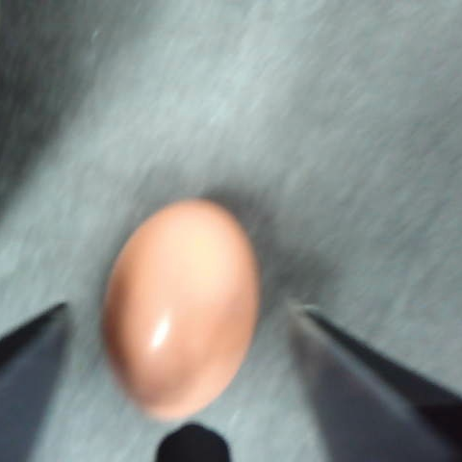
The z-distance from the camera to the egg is 0.112 metres.
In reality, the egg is 0.044 metres wide.
